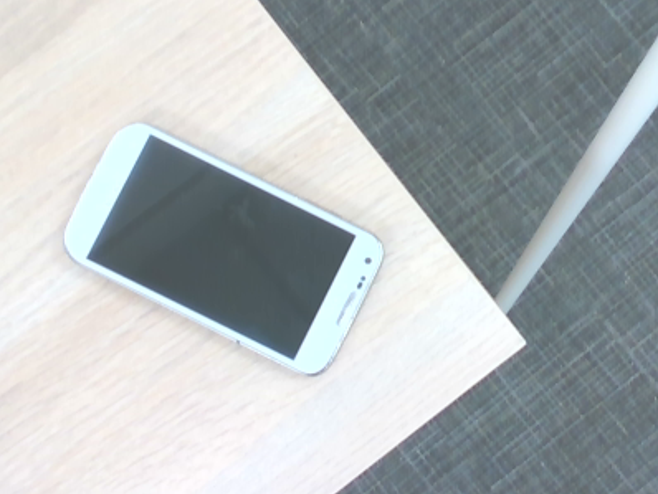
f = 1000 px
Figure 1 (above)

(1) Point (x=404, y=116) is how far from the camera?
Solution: 1122 mm.
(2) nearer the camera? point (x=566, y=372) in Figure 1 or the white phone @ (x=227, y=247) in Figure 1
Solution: The white phone @ (x=227, y=247) in Figure 1.
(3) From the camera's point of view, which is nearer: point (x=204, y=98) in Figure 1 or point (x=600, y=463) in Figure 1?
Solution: Point (x=204, y=98) in Figure 1.
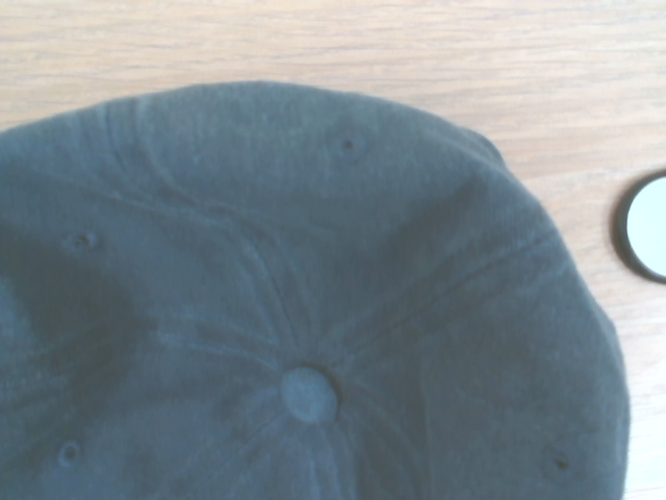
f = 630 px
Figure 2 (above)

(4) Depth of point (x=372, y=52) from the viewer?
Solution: 192 mm.
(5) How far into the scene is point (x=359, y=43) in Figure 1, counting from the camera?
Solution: 1130 mm.
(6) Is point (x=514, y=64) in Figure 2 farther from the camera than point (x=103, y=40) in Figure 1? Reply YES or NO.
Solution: NO.
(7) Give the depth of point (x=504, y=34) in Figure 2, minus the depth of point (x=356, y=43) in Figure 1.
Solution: -935 mm.
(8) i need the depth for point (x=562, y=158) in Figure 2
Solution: 193 mm.
